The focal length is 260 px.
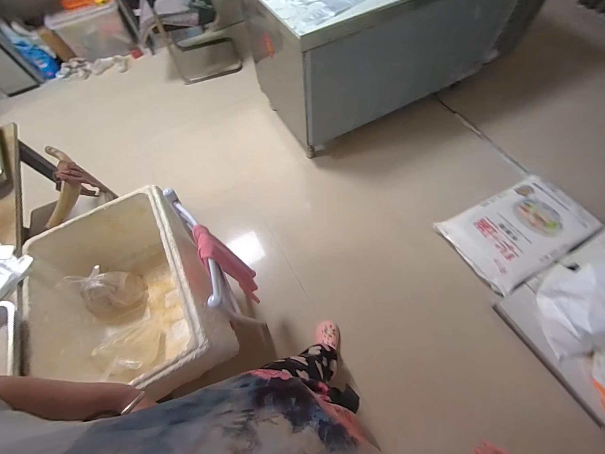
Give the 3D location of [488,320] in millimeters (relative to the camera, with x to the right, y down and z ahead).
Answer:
(959, 480, 1335)

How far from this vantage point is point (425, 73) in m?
1.668

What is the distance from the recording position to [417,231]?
160.8 centimetres

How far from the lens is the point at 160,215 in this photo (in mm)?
843

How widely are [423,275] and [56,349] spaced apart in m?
1.655

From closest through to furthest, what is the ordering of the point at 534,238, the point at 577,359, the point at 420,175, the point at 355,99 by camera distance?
the point at 577,359 < the point at 534,238 < the point at 355,99 < the point at 420,175

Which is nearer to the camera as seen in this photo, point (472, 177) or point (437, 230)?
point (437, 230)

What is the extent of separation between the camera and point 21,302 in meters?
0.735

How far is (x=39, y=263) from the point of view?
0.802 metres

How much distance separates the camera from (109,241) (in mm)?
978

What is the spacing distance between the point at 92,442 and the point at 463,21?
84.10 inches

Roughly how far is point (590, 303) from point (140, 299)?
5.782 feet

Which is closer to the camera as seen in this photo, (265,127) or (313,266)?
(313,266)

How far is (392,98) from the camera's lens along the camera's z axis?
1.743 metres

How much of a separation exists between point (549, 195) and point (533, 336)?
79.8 centimetres

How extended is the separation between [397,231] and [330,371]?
962mm

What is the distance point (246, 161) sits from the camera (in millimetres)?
1910

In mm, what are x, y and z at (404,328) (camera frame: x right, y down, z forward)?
(615, 611, 1559)

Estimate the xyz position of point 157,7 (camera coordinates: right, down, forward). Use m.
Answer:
(-1.023, -1.547, 1.831)

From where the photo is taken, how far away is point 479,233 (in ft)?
4.552

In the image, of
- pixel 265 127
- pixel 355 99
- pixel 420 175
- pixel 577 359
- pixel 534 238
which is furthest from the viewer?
pixel 265 127

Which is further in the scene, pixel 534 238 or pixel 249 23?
pixel 249 23

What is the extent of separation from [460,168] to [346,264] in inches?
38.76
